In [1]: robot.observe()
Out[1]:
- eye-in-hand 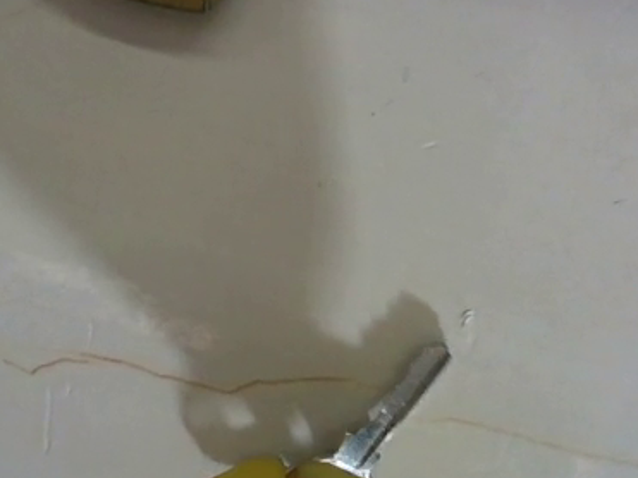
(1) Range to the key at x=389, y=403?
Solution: approx. 3.8 inches
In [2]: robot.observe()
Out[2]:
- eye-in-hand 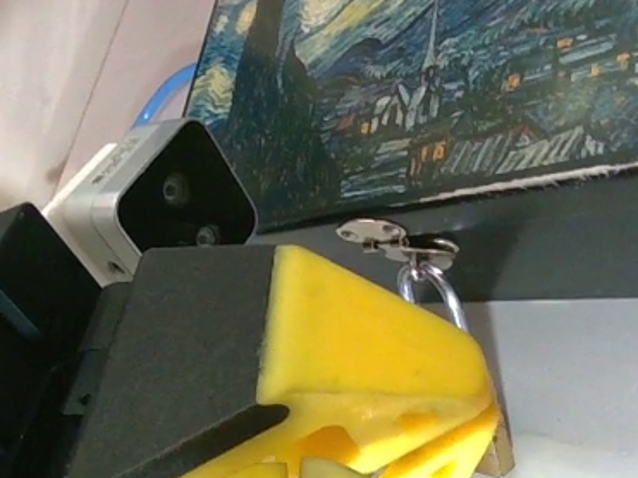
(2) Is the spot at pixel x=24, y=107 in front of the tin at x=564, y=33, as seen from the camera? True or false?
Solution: false
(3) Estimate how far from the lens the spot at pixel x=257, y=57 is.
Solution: approx. 10.2 inches
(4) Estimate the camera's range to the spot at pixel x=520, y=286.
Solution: approx. 8.7 inches
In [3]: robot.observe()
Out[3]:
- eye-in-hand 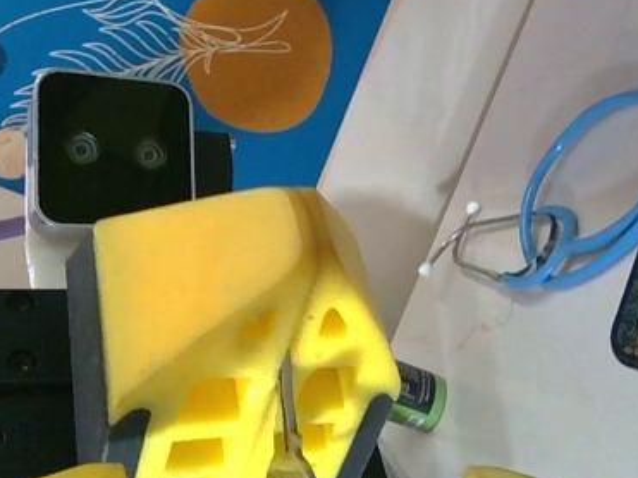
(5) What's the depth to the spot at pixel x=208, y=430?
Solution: approx. 4.1 inches
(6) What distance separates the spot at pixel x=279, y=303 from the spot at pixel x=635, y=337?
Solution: approx. 7.7 inches
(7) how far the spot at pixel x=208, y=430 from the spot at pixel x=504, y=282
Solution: approx. 17.5 inches
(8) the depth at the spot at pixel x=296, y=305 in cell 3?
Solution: approx. 3.8 inches
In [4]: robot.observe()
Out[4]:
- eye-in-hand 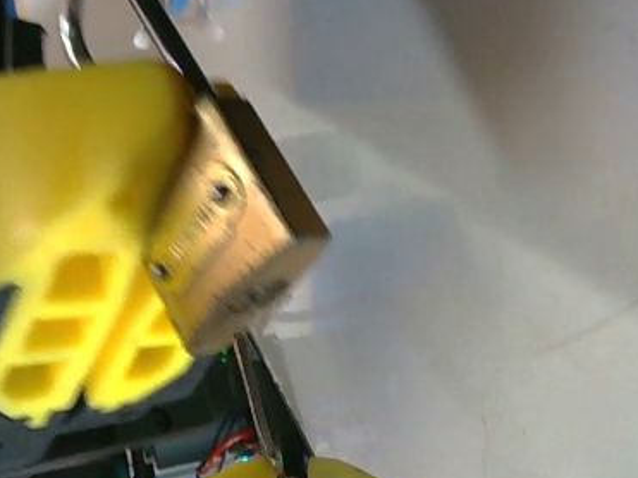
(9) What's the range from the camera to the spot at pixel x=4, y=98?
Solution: approx. 3.7 inches
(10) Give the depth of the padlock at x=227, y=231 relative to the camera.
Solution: approx. 3.6 inches
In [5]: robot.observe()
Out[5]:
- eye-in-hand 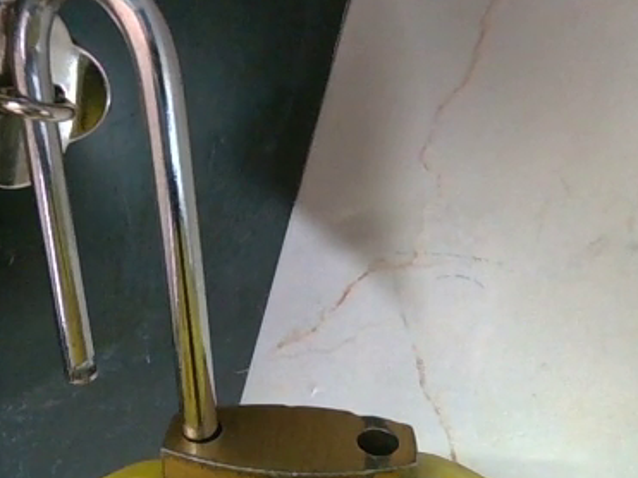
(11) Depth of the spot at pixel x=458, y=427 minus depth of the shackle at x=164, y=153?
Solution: approx. 1.7 inches
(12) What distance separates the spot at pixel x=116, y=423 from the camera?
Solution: approx. 4.8 inches
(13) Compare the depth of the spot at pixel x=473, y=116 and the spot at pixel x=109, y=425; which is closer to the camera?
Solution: the spot at pixel x=473, y=116
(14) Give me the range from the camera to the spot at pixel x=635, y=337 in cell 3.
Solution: approx. 9.8 inches
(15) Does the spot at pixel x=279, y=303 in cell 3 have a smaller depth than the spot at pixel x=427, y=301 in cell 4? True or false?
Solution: true
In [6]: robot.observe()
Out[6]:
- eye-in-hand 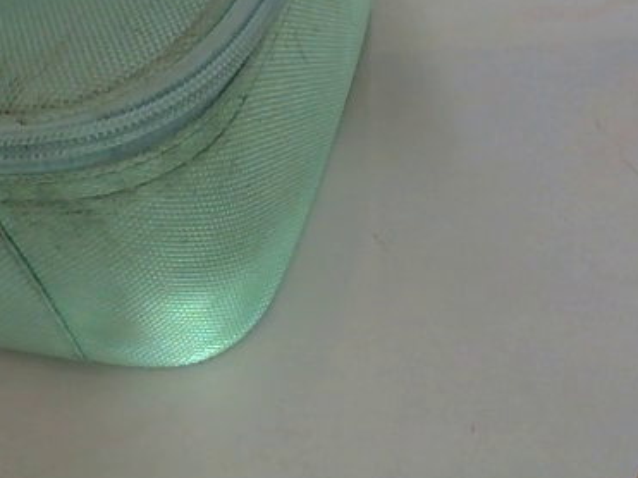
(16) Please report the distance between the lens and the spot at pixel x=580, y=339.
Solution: approx. 7.3 inches
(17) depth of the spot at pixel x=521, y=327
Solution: approx. 7.4 inches
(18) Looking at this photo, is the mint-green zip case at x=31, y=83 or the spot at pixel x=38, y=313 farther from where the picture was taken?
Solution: the spot at pixel x=38, y=313
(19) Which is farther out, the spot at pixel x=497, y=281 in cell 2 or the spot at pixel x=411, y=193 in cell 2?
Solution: the spot at pixel x=497, y=281 in cell 2
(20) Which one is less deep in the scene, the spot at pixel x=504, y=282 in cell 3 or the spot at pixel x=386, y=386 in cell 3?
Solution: the spot at pixel x=386, y=386 in cell 3
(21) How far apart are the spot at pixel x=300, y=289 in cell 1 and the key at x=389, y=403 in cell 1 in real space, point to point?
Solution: approx. 0.8 inches
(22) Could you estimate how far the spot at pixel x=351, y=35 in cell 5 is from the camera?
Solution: approx. 4.5 inches
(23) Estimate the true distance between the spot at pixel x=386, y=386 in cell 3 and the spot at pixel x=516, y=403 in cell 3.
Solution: approx. 14.8 inches
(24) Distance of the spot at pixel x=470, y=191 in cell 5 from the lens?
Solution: approx. 4.0 inches
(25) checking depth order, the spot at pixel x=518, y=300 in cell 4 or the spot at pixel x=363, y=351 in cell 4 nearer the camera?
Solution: the spot at pixel x=518, y=300 in cell 4
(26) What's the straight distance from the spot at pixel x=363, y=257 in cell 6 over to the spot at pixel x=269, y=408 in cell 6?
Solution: approx. 2.2 inches
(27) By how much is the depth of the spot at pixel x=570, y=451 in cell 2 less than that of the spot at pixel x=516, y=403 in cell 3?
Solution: 10.0 inches
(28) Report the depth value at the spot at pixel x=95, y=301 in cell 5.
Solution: approx. 4.1 inches
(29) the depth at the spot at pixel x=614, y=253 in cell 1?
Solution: approx. 3.5 inches
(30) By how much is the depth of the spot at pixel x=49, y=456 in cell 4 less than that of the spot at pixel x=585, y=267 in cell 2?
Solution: 1.9 inches
